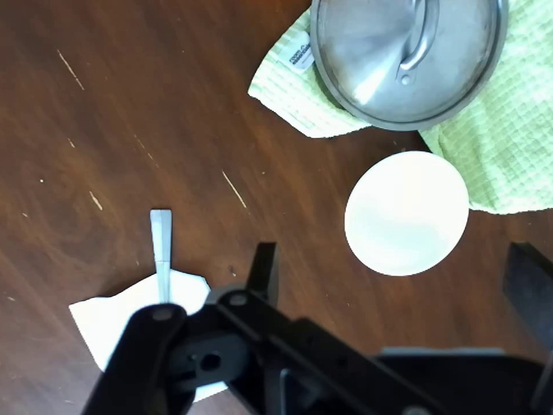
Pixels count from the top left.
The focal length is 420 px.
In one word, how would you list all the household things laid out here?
Kitchenware
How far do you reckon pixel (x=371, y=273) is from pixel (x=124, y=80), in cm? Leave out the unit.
32.2
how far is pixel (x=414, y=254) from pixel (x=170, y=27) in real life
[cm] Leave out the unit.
33.4
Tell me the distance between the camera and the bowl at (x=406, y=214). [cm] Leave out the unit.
45.9
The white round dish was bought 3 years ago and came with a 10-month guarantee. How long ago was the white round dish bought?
3 years ago
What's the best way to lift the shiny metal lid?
Grip it by the curved handle on top and lift straight up.
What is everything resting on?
A dark brown wooden surface
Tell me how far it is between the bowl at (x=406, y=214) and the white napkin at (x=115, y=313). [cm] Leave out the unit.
32.8
